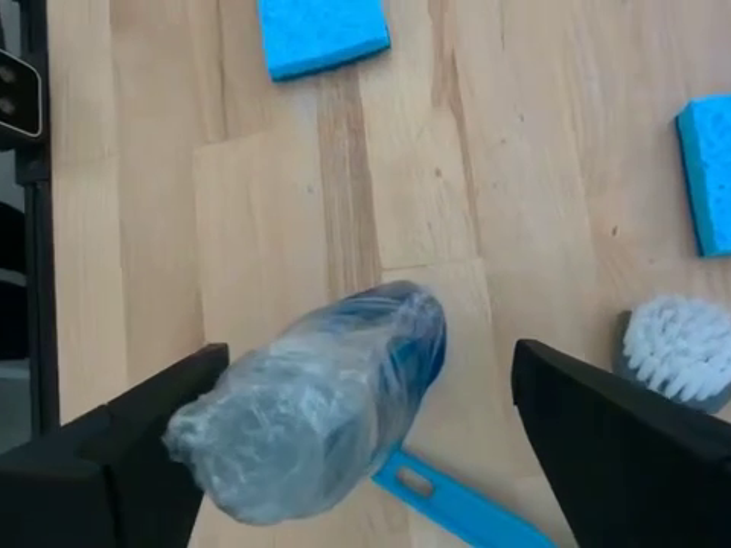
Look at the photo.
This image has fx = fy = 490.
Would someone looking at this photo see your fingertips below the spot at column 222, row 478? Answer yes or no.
No.
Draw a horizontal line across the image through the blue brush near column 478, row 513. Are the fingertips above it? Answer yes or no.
Yes.
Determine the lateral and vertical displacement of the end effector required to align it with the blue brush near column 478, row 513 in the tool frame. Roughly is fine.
The gripper should go 2 inches right and 4 inches down.
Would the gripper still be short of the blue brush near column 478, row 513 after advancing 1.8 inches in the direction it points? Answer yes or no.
Yes.
